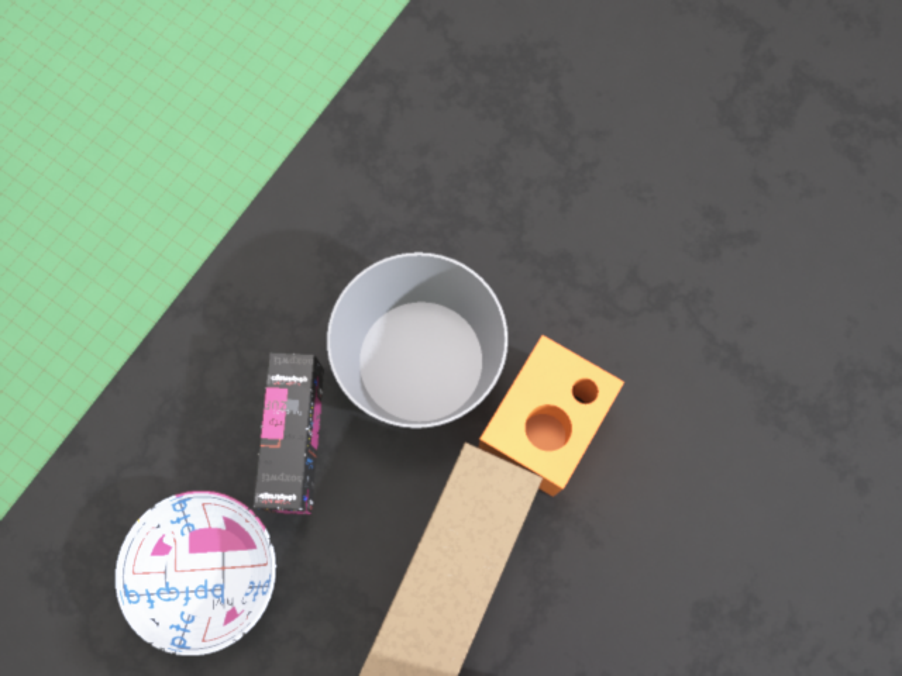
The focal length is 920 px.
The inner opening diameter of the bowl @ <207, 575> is 10 cm.
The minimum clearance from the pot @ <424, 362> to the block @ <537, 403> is 1 cm.
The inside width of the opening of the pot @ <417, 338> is 12 cm.
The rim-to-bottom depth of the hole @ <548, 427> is 4 cm.
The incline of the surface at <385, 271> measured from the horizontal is 80°.
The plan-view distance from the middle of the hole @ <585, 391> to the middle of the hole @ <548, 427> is 4 cm.
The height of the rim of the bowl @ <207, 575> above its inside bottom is 3 cm.
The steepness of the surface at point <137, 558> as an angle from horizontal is 57°.
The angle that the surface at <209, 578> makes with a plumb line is 90°.
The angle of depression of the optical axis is 76°.
